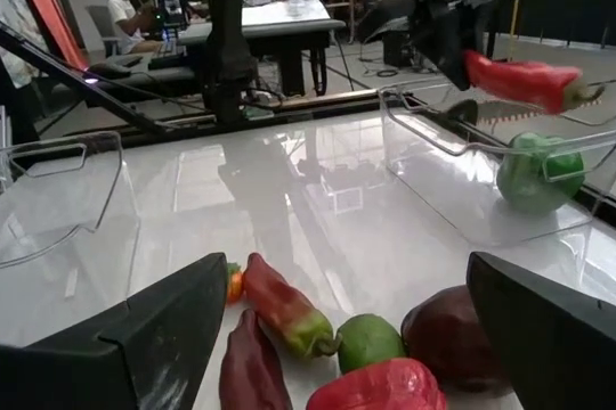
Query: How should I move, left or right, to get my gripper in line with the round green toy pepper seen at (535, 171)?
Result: Right
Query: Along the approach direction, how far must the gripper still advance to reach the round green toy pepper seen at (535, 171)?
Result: 25.2 cm
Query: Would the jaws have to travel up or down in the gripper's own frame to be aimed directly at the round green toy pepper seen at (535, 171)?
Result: Down
